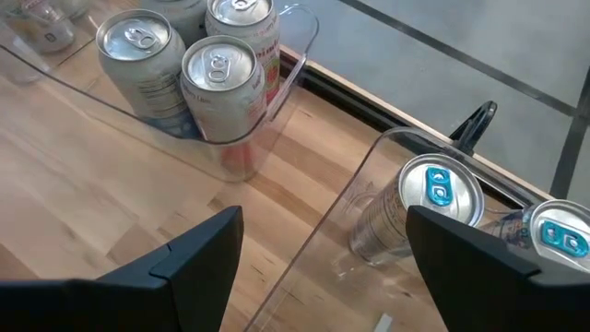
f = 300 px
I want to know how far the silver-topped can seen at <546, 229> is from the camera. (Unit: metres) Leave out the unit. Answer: 0.174
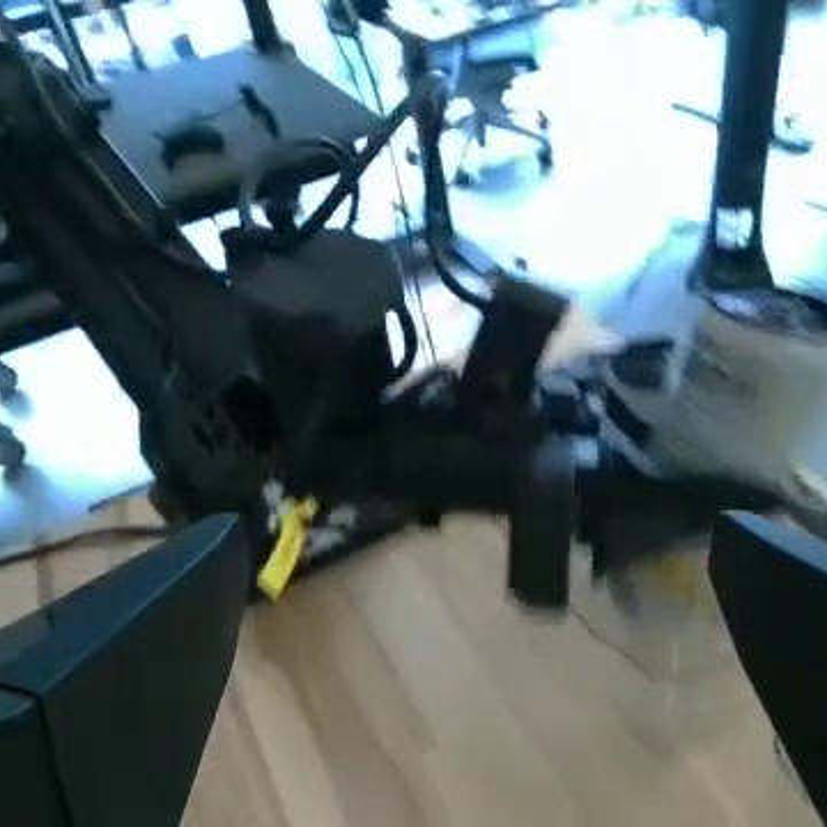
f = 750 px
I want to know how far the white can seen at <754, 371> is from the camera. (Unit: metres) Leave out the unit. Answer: 0.283
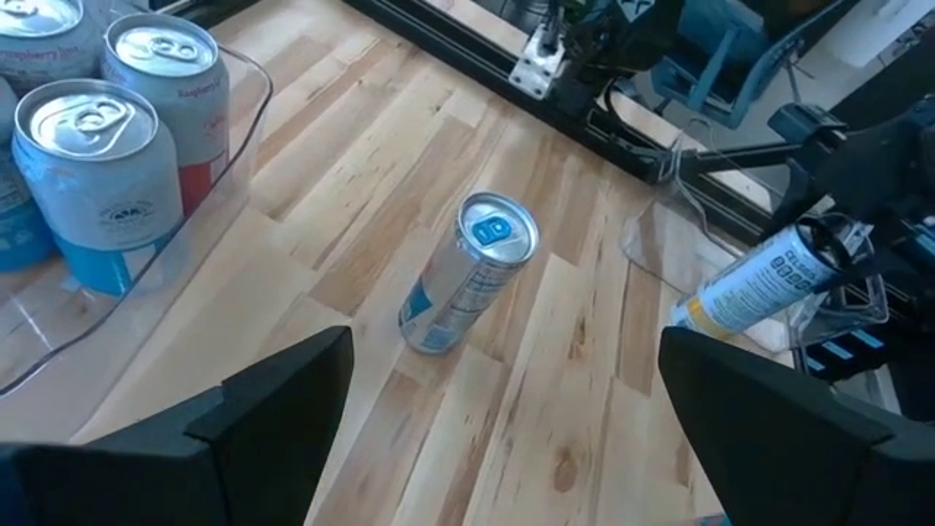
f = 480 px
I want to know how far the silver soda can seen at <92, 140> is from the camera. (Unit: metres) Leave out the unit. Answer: 0.218
